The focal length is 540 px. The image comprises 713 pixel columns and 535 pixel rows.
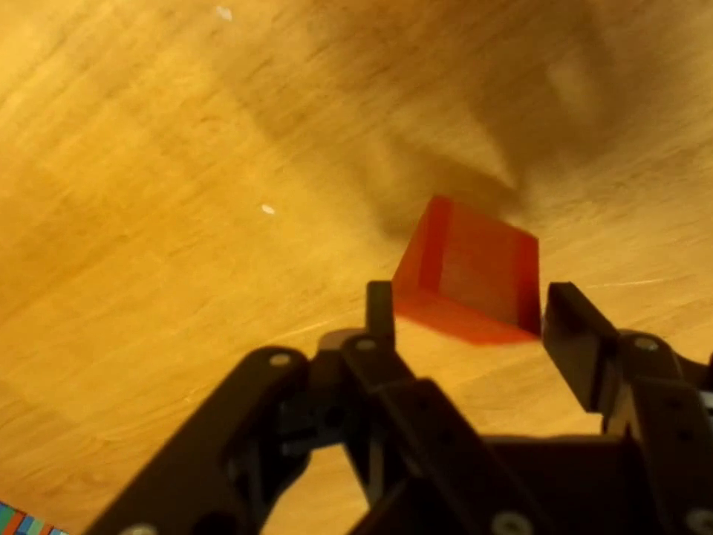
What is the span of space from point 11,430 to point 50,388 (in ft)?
0.215

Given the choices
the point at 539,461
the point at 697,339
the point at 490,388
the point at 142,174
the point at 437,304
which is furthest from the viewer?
the point at 490,388

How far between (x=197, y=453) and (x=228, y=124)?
136 millimetres

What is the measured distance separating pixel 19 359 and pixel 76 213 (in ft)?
0.394

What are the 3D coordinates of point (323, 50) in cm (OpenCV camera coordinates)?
(-1.0, -6.9, 17.6)

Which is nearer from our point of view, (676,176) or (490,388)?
(676,176)

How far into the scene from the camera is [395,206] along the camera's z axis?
21.1 centimetres

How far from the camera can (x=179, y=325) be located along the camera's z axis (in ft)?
0.887

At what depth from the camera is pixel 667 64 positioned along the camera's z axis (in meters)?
0.166

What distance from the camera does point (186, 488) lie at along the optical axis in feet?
0.271

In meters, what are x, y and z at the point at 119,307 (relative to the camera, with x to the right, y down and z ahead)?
(-0.113, 0.019, 0.266)

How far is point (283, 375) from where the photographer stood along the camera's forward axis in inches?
4.35

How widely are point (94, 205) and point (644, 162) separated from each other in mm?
211

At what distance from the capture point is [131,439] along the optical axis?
0.346 m

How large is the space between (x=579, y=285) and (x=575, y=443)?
5.74 inches

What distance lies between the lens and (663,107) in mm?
175

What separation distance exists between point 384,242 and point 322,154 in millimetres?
45

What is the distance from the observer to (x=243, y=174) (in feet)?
0.687

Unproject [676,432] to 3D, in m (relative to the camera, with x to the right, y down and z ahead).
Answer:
(0.052, 0.027, 0.086)

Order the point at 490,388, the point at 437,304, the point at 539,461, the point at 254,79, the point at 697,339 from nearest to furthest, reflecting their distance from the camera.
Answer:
the point at 539,461 < the point at 437,304 < the point at 254,79 < the point at 697,339 < the point at 490,388

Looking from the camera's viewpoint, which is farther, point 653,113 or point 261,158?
point 261,158

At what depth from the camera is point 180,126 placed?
199mm

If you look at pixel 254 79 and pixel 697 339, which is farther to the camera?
pixel 697 339
